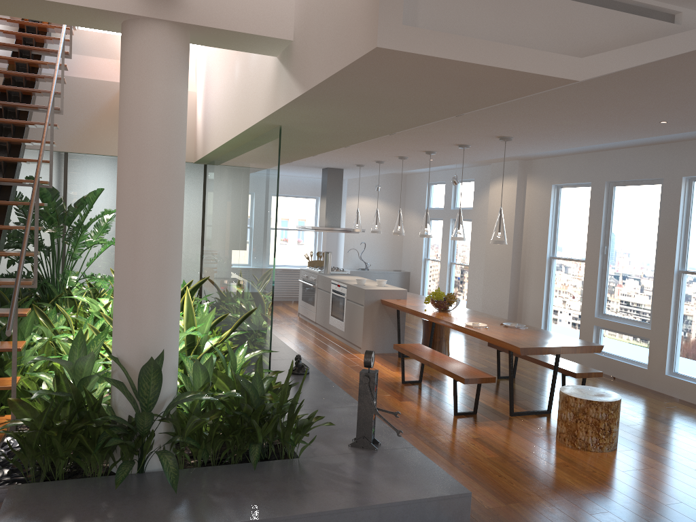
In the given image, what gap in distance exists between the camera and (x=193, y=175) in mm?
7208

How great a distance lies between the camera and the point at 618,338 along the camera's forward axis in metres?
7.22

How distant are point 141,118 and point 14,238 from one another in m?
3.16

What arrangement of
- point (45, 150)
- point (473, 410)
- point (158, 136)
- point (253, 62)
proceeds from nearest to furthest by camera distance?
point (158, 136) < point (253, 62) < point (473, 410) < point (45, 150)

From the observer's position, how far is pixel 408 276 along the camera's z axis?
1221 centimetres

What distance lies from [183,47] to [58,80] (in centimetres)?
323

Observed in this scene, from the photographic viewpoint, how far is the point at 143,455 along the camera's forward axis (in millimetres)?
2926

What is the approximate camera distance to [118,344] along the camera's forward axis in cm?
299

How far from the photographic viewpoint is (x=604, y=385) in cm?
676

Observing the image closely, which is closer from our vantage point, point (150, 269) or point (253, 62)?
point (150, 269)

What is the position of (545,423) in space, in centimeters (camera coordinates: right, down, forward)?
(173, 142, 529)

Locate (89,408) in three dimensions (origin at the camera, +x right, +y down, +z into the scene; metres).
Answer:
(-1.25, 0.71, 2.92)

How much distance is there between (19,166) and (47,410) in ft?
8.97

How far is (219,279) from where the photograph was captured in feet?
19.8

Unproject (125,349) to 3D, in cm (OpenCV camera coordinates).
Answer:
(-110, 43, 297)

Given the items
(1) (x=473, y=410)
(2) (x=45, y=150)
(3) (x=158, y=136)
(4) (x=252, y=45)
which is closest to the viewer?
(3) (x=158, y=136)

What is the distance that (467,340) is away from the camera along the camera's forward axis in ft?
29.7

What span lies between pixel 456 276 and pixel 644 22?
821cm

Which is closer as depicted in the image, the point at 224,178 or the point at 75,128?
the point at 224,178

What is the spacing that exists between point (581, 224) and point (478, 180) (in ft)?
7.98

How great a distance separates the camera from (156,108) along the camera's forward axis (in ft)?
9.52

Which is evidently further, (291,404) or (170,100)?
(291,404)

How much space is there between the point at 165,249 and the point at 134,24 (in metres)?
1.09
